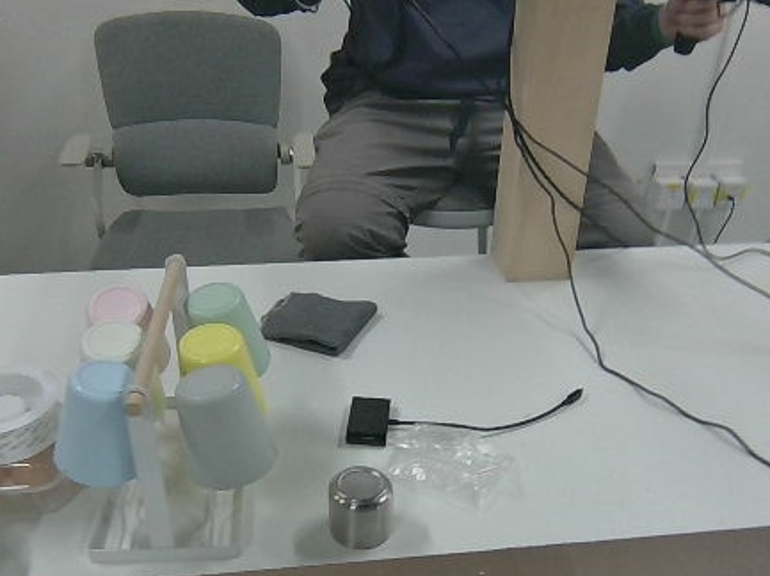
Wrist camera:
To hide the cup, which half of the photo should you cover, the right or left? Left
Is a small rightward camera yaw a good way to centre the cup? No
